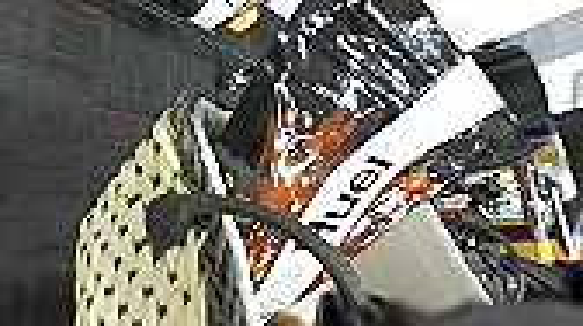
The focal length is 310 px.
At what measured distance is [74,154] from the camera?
77.2 centimetres

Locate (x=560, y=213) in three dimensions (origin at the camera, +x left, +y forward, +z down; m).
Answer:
(-1.938, 2.191, 0.296)

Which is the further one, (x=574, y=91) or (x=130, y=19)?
(x=574, y=91)

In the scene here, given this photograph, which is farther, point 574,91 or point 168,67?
point 574,91

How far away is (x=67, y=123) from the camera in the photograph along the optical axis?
775 mm

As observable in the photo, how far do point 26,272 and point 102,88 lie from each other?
0.49 meters

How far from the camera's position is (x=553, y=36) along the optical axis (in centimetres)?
169.9

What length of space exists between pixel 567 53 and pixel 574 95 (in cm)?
60.3

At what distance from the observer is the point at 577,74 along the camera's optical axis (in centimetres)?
210.6

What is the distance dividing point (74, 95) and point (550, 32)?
87.82 inches

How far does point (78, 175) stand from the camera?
76.8 cm

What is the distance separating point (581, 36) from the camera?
5.582ft

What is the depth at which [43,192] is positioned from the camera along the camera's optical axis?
2.319 ft

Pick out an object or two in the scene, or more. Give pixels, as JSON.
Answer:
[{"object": "pale box", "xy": [407, 268]}, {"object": "basket", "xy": [130, 251]}, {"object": "glossy dark bag", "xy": [348, 164]}]

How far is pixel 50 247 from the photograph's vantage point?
0.69 m

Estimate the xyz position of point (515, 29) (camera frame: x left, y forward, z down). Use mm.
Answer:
(-1188, 1609, -743)

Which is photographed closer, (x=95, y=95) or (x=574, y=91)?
(x=95, y=95)

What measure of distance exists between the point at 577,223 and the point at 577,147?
882 millimetres
